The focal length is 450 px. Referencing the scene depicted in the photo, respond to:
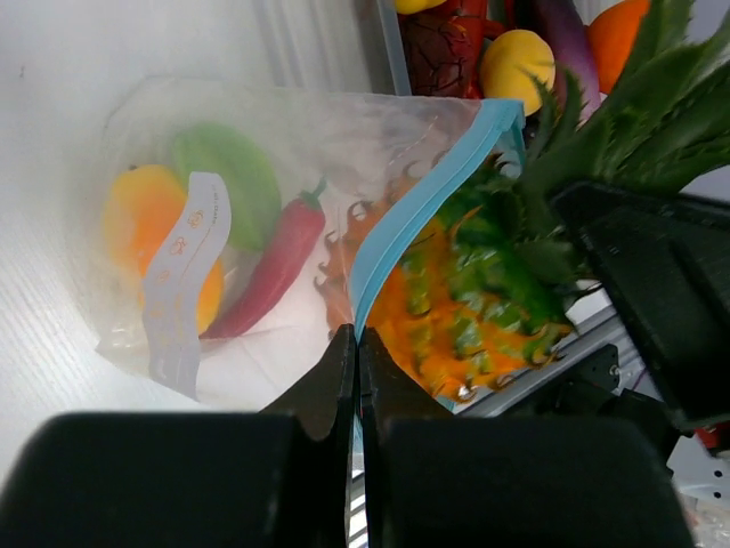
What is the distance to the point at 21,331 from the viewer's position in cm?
29.7

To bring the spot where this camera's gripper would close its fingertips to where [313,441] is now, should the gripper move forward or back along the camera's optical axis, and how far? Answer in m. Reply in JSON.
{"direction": "back", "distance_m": 0.109}

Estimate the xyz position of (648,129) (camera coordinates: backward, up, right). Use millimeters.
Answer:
(-127, 43, 81)

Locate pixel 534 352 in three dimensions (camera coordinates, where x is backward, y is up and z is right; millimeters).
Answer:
(-173, -29, 65)

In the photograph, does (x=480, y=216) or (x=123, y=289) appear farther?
(x=123, y=289)

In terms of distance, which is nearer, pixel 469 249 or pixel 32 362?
pixel 469 249

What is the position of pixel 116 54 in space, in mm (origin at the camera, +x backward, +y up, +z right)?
(-290, 148, -165)

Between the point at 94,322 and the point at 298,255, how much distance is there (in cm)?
15.5

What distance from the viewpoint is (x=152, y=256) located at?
0.313m

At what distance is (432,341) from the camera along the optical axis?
0.530 feet

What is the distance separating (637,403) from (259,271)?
418mm

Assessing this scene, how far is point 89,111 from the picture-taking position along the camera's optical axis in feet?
0.951

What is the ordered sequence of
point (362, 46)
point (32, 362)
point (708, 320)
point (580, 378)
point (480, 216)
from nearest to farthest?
1. point (708, 320)
2. point (480, 216)
3. point (32, 362)
4. point (362, 46)
5. point (580, 378)

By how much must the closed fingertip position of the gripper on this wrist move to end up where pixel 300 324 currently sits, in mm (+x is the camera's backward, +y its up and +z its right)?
(-229, -20, -54)

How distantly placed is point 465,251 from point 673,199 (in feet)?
0.209

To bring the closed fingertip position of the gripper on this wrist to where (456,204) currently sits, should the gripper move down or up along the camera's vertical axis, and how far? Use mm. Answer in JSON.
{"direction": "up", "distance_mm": 46}

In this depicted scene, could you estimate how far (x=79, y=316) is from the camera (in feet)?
1.020

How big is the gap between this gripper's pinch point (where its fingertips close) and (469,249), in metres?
0.049

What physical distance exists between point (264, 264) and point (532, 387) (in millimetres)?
373

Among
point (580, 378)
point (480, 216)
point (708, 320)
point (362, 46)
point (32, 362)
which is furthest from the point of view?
point (580, 378)

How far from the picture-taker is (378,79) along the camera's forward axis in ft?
1.228

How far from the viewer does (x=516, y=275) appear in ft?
0.520

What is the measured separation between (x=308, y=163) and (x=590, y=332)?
17.63 inches

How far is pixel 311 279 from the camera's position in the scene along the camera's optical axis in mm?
367

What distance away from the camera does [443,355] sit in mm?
161
